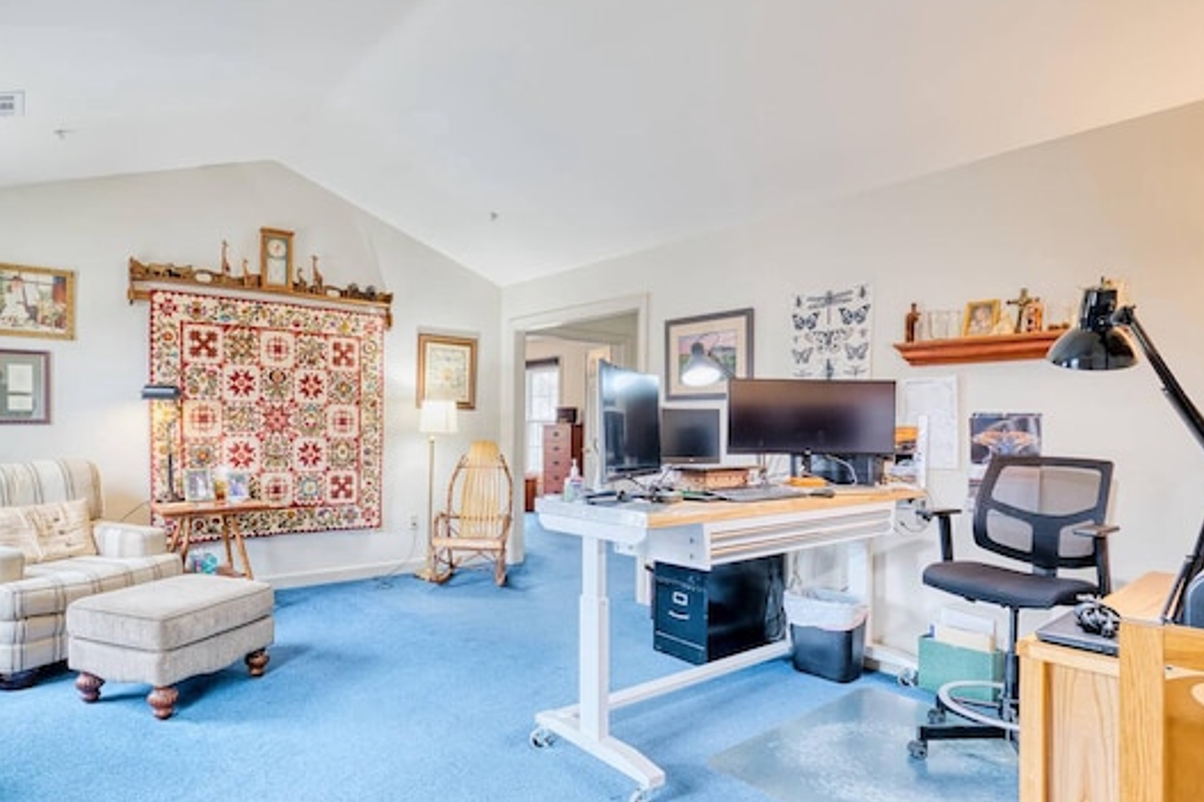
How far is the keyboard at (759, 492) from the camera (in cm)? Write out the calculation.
Edges: (715, 497), (802, 488)
Real span ~ 34.4 cm
Span in pixels = sqrt((802 - 715)**2 + (497 - 488)**2) = 87 px
Focal length ~ 690 px
Depth = focal length * real span / span in pixels = 690 * 34.4 / 87 = 272.8 cm
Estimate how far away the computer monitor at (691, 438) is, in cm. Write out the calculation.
Edges: (660, 434), (722, 434)
Real span ~ 30.4 cm
Span in pixels = 722 - 660 = 62 px
Depth = focal length * real span / span in pixels = 690 * 30.4 / 62 = 338.3 cm
